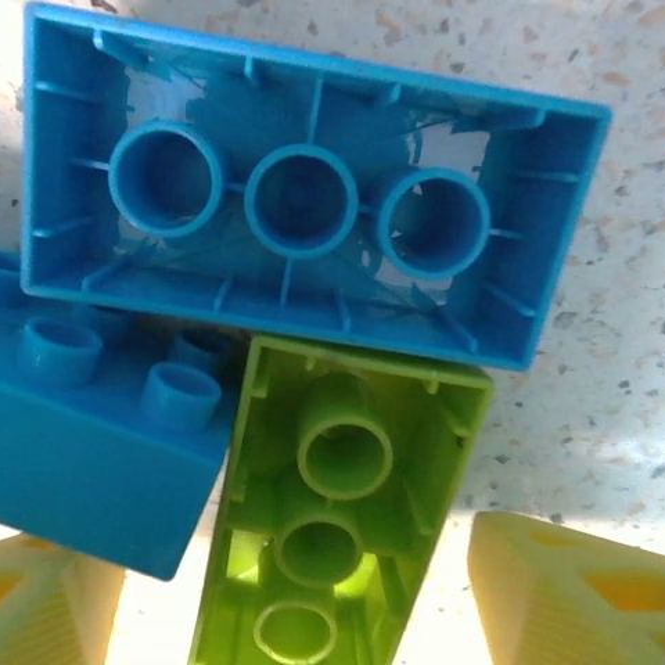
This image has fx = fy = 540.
Q1. If the robot grabbed the studs-up blue brick near column 24, row 414 when it meant to grab the flipped blue brick near column 313, row 208, did it err to the left or right?
A1. Left

Q2. Would nudging the flipped blue brick near column 313, row 208 rightward in the camera's view give it more room from the studs-up blue brick near column 24, row 414?
A2. Yes

